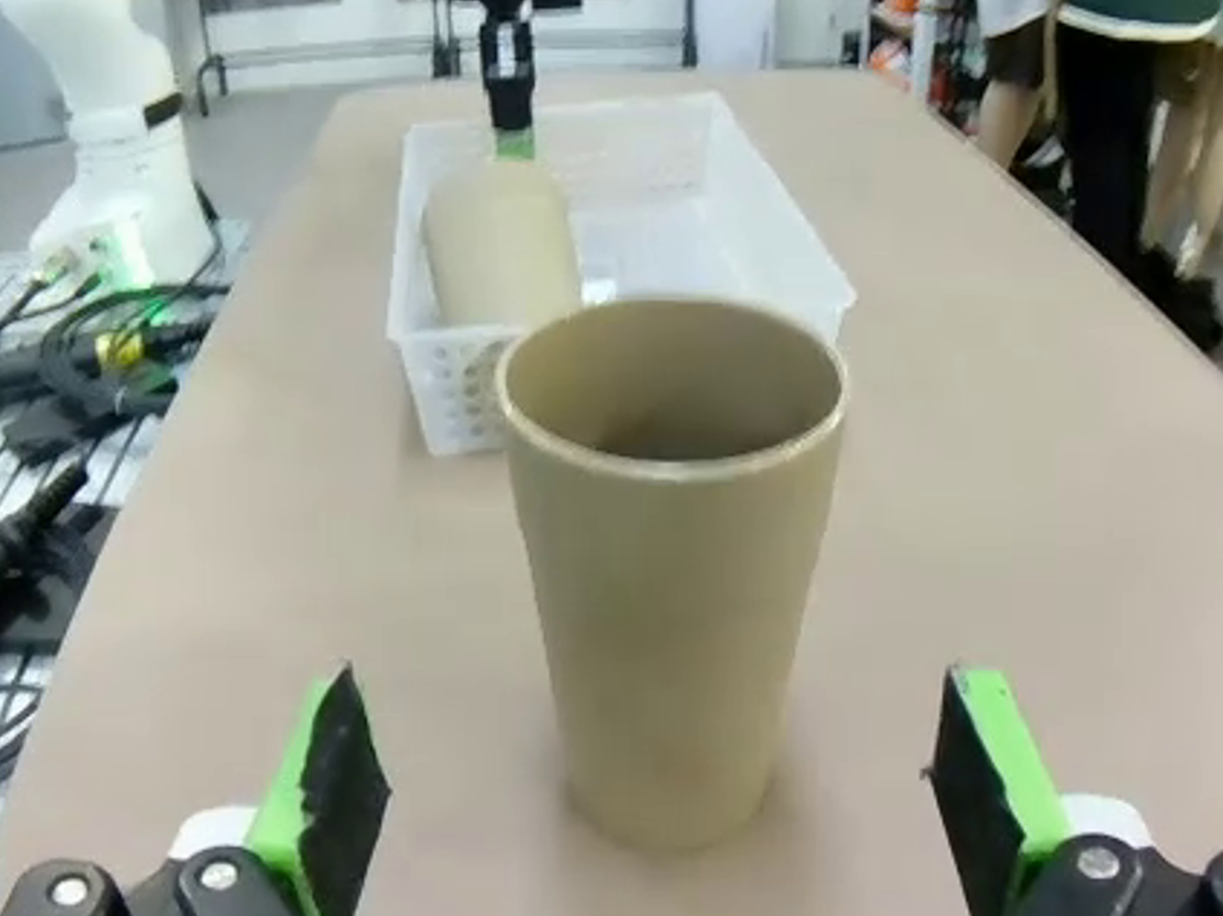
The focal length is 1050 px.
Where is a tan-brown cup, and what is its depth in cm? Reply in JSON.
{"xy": [672, 420], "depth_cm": 30.3}
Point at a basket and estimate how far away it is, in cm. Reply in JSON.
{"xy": [677, 200], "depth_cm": 73.6}
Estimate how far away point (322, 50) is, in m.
3.85
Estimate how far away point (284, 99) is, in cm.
380.7
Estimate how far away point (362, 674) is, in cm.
37.1
